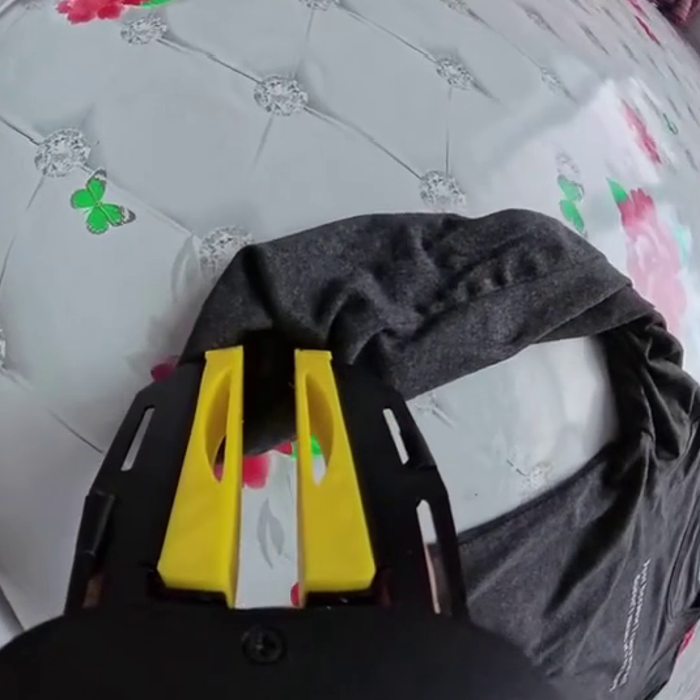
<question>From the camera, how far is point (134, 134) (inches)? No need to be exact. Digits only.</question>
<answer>6</answer>
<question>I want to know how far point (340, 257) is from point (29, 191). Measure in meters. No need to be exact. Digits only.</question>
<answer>0.16</answer>
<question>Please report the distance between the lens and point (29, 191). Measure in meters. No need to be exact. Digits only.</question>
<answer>0.12</answer>
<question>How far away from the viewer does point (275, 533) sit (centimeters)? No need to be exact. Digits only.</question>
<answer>15</answer>
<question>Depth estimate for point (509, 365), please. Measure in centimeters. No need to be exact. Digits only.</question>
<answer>20</answer>
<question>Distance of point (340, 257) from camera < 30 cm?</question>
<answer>Yes.</answer>
